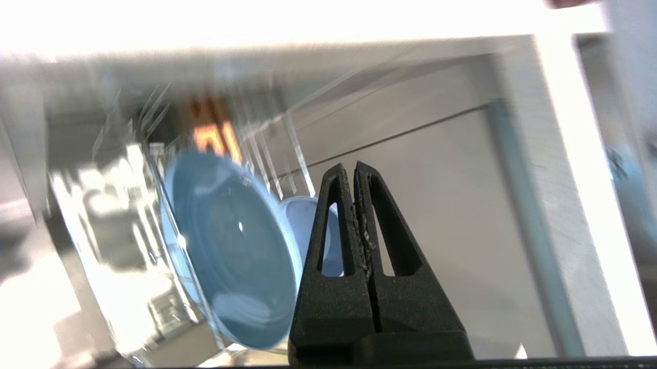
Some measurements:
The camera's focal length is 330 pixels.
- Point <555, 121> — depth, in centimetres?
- 27.4 centimetres.
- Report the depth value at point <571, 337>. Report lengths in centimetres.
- 32.7 centimetres.
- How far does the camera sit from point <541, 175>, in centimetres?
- 29.7 centimetres.
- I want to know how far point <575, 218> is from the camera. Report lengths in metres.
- 0.287 metres.
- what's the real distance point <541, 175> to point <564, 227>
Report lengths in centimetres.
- 5.1 centimetres.
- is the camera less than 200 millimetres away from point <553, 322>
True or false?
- False.
